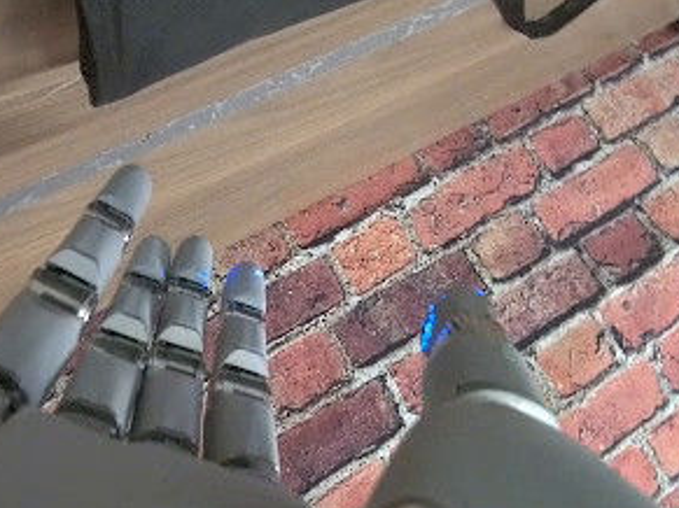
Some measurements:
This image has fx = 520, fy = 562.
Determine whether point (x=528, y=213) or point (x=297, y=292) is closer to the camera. Point (x=297, y=292)
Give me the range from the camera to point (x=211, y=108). 28.6cm
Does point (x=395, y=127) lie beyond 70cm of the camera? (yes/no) No
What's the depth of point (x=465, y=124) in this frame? 69.5cm
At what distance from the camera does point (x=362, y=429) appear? 54.8cm
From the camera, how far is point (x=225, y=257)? 54.9cm
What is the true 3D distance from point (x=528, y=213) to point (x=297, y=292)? 30.2cm
